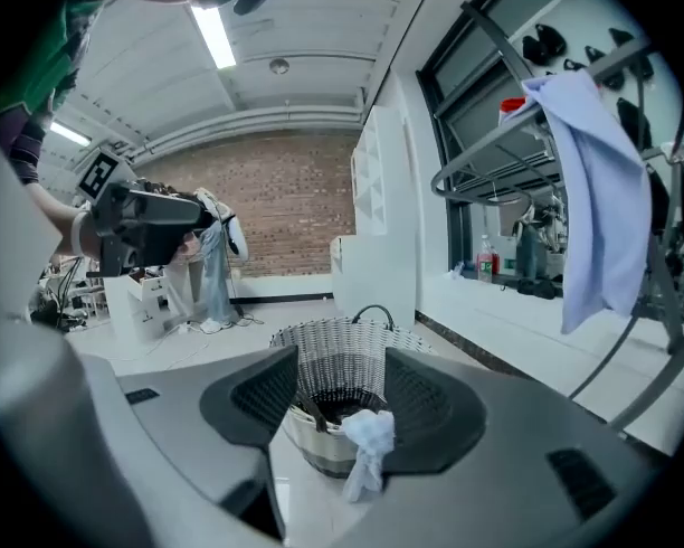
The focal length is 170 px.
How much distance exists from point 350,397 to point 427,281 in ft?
3.511

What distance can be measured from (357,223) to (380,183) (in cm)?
88.2

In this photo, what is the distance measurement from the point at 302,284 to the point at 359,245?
134.6cm

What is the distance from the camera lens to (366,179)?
1697 millimetres

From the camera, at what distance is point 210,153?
1825 mm

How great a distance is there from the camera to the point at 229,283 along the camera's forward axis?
6.902ft

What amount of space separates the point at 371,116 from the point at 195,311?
9.438 ft

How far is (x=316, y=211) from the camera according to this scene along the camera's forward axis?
221.5 cm

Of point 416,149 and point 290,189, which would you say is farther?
point 290,189

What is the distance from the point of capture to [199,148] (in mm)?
1769

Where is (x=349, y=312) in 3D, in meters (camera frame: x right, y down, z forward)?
(0.054, 0.289, 1.249)

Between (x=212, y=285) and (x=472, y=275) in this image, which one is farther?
(x=212, y=285)

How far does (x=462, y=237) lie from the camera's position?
1.262 metres

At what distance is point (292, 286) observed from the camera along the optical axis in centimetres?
228.3

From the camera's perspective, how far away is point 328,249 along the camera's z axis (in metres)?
2.307

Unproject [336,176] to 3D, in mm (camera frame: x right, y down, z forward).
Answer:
(-70, -1384, 2177)

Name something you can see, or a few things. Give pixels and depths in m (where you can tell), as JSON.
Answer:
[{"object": "white garment", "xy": [368, 444]}, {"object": "basket", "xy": [343, 353], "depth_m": 0.570}]

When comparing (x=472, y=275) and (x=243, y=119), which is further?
(x=243, y=119)
